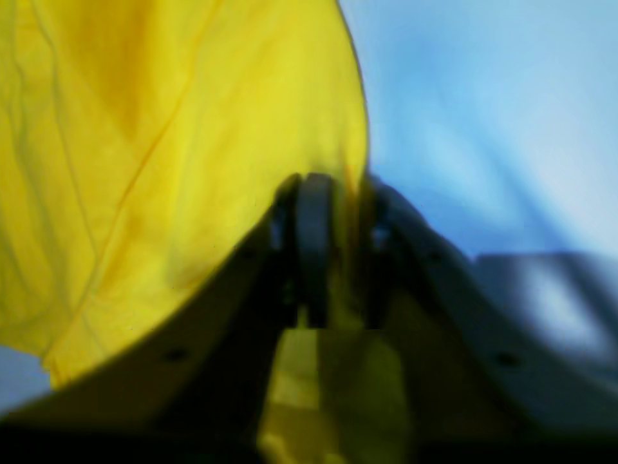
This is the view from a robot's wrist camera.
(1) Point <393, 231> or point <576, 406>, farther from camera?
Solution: point <393, 231>
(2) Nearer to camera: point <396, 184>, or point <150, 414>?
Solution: point <150, 414>
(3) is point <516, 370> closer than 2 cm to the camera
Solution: No
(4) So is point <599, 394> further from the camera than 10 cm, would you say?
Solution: No
